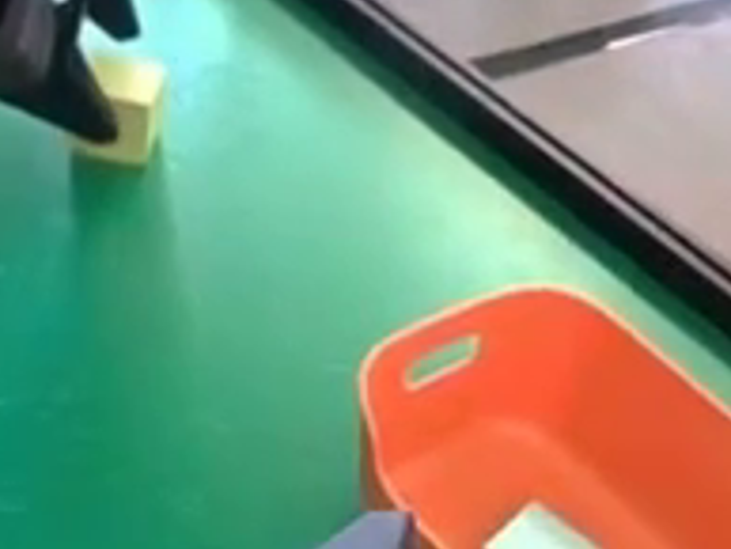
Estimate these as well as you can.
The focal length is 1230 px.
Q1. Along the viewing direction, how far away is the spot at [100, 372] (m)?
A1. It's roughly 0.435 meters from the lens.

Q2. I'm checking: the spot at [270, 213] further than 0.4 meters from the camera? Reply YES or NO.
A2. YES.

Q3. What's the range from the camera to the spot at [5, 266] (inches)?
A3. 18.4 inches.

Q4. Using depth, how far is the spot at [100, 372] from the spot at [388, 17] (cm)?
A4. That's roughly 27.4 centimeters.

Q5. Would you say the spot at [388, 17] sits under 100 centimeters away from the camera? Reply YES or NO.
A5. YES.

